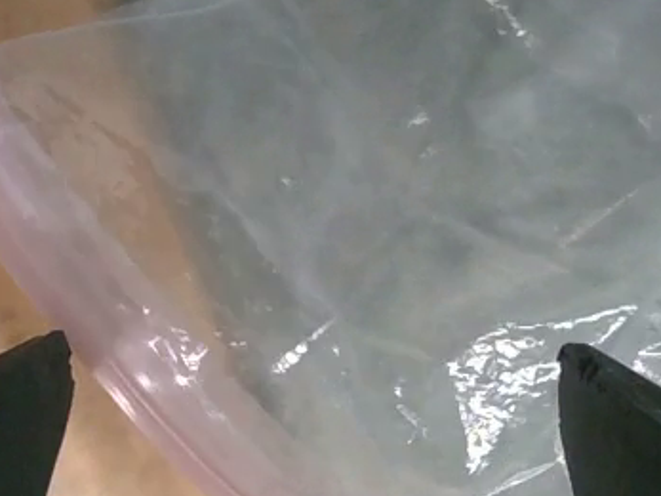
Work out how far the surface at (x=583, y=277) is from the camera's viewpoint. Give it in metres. 0.200 m
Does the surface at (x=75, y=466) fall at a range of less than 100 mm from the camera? Nope
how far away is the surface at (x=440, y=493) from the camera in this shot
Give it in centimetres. 23.2 cm
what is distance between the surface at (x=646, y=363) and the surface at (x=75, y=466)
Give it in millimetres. 161 mm
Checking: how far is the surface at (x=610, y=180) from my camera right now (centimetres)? 18.9 cm
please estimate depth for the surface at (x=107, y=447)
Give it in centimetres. 23.6 cm
